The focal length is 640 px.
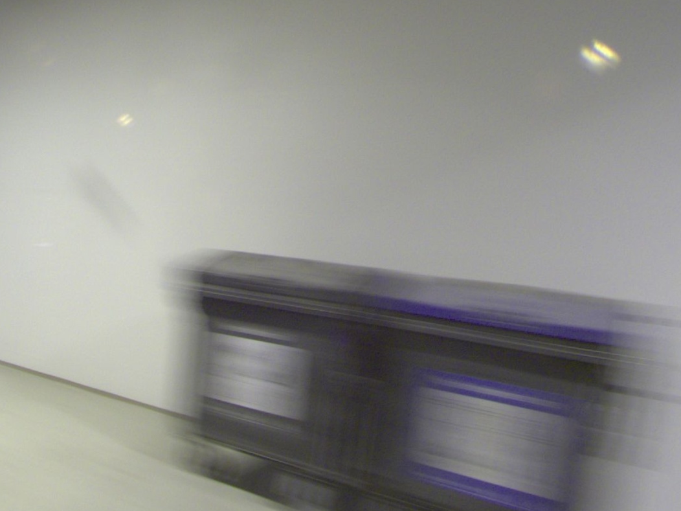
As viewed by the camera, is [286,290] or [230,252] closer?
[286,290]

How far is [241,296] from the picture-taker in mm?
3806

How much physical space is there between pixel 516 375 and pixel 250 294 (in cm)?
154

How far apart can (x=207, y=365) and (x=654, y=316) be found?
2694mm

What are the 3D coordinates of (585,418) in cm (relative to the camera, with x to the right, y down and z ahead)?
(114, 74, 319)

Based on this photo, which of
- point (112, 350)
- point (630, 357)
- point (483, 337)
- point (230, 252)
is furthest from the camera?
point (112, 350)

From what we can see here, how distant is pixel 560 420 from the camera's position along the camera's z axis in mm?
3197

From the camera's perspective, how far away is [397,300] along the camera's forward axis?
3583mm

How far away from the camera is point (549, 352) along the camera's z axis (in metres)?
3.25

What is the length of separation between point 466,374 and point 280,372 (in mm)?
1043

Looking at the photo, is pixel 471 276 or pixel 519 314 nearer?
pixel 519 314

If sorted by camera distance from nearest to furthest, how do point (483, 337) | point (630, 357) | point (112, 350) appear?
point (630, 357) < point (483, 337) < point (112, 350)

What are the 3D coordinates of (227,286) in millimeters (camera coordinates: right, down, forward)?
(-694, 185, 3863)

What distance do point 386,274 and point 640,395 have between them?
6.13 feet

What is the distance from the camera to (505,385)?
10.9ft

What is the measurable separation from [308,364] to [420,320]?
2.20 ft

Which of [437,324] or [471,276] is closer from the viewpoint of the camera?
[437,324]

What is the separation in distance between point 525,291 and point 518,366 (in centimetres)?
55

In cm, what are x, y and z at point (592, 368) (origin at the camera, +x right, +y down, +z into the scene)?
(117, 52, 319)

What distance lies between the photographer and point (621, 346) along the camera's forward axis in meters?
3.15

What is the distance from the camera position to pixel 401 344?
3.57 m

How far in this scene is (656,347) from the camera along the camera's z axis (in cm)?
409

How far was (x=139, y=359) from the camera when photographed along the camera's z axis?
5718 mm
